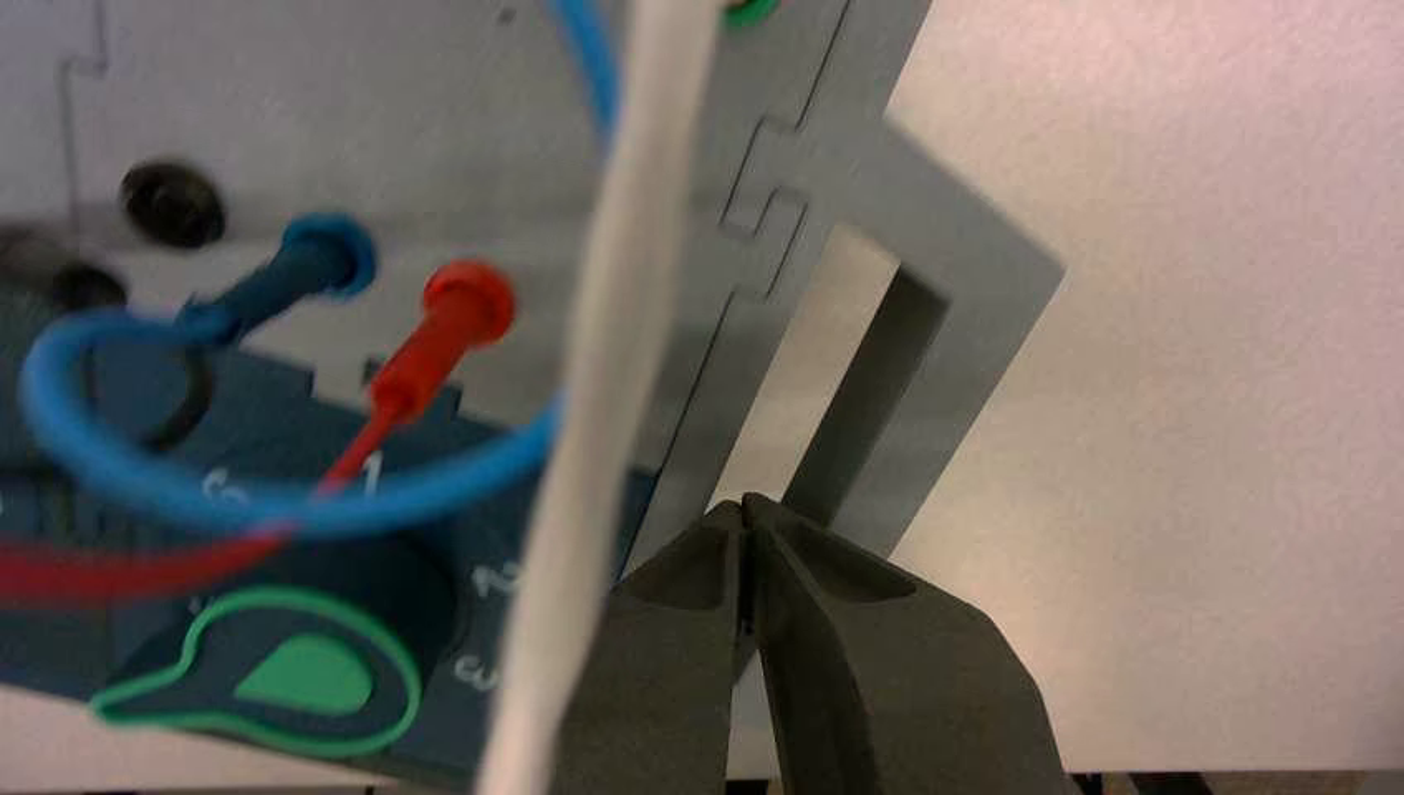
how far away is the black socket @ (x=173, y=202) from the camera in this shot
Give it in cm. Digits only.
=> 12
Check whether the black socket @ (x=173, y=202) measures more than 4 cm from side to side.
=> no
